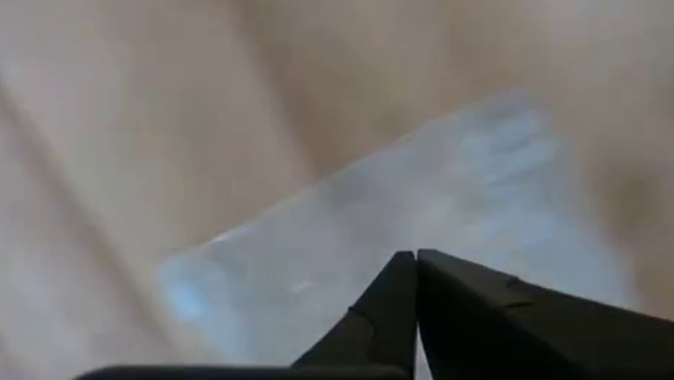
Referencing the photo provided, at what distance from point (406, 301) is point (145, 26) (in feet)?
0.416

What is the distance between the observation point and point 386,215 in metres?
0.163

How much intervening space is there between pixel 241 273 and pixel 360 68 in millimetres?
92

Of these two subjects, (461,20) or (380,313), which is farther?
(461,20)

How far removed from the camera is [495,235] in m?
0.158

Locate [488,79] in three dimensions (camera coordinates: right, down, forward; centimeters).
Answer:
(4.6, -3.4, 13.9)

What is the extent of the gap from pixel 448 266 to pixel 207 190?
11.0 cm

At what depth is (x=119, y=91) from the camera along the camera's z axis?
0.164m

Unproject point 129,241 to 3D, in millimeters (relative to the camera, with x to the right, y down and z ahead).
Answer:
(-81, 20, 188)

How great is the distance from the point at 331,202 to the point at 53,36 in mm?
108

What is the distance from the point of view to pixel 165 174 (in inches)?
6.81

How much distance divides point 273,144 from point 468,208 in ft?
0.230

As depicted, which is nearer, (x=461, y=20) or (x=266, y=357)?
(x=461, y=20)

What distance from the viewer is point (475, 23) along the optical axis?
0.437 feet

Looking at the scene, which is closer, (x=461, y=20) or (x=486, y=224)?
(x=461, y=20)

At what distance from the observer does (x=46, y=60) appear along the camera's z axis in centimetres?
16.4

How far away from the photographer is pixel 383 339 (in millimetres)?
65

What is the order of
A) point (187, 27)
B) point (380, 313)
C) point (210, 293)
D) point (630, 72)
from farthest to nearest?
point (210, 293) > point (187, 27) > point (630, 72) > point (380, 313)

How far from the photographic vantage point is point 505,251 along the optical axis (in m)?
0.159

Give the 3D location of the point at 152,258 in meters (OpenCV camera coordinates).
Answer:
(-0.073, 0.027, 0.190)

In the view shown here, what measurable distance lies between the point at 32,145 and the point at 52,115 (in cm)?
1.7

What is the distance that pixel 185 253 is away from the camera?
0.185 meters

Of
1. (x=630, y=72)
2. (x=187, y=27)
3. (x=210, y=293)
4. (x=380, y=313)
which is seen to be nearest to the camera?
(x=380, y=313)
